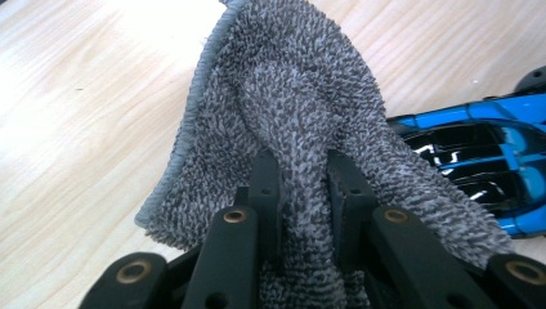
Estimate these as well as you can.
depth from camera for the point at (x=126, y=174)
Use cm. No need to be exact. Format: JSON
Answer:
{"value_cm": 17}
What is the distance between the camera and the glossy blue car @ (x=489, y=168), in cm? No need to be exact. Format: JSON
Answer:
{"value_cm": 12}
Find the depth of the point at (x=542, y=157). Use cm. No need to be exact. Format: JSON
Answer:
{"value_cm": 12}
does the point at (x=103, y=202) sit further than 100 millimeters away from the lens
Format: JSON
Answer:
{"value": true}
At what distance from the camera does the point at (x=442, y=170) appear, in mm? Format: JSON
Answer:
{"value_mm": 124}
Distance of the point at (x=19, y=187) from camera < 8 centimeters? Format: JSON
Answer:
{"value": false}
